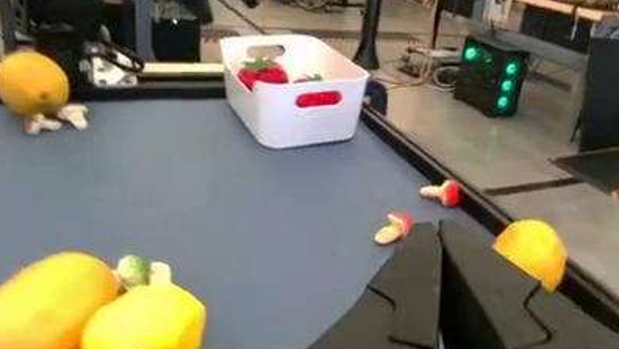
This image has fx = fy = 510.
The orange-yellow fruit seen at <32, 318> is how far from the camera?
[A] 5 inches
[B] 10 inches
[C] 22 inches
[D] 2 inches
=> B
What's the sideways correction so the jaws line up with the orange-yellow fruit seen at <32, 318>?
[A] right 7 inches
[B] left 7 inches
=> B
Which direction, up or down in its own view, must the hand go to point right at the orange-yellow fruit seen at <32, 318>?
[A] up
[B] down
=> B
